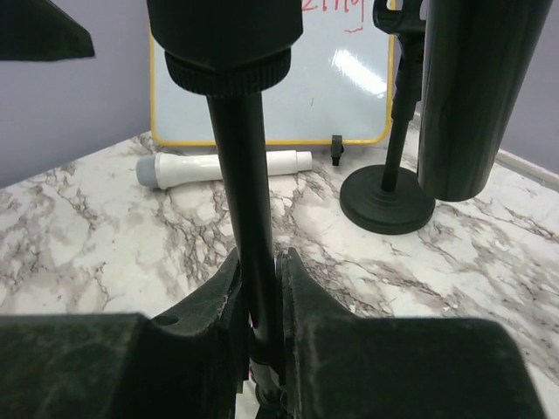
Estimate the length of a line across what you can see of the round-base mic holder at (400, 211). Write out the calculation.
True size ≈ 10.9 cm
Edge pixels: (340, 193), (434, 206)
Size in pixels = √((434 - 340)² + (206 - 193)²) = 95 px
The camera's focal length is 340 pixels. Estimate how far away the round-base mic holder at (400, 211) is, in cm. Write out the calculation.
Depth = focal length · true size / size in pixels = 340 · 10.9 / 95 = 39.0 cm
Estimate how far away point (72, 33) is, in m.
0.17
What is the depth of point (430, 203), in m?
0.39
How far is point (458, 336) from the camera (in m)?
0.03
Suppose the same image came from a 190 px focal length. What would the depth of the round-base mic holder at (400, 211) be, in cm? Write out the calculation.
Depth = focal length · true size / size in pixels = 190 · 10.9 / 95 = 21.8 cm
